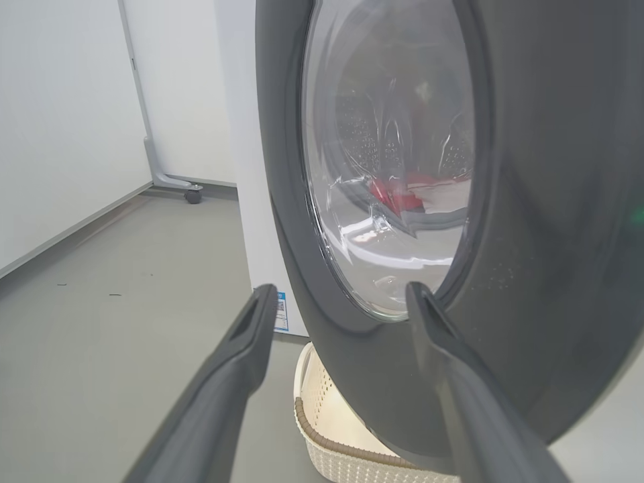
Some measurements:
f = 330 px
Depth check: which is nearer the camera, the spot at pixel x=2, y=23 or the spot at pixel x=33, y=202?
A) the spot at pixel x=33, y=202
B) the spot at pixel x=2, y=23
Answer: B
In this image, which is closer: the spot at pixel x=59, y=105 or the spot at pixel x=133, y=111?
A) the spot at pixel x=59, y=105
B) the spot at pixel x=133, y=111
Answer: A
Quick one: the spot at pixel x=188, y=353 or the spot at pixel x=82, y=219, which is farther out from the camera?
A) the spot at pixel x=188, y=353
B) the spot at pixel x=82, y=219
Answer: B
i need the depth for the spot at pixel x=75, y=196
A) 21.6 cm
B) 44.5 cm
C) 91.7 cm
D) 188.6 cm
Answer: C
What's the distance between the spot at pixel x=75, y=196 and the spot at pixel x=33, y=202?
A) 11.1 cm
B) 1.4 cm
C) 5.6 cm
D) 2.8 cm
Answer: A
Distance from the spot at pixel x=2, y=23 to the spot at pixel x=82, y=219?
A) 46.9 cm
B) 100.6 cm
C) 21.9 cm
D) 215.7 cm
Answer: A
